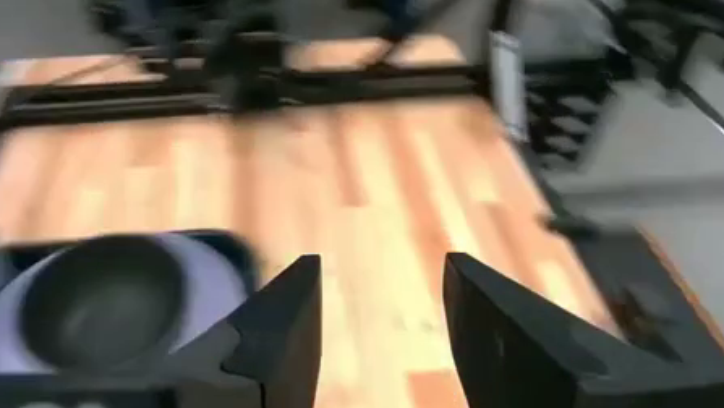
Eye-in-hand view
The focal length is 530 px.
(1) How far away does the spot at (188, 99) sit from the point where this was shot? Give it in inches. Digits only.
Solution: 31.7
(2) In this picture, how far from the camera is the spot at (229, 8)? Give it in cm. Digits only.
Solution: 55.0
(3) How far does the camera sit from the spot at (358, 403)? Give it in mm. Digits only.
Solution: 500
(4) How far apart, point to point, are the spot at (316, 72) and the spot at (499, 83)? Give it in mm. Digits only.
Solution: 296
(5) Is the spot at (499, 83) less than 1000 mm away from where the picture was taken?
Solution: yep
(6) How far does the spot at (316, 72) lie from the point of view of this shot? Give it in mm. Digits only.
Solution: 869
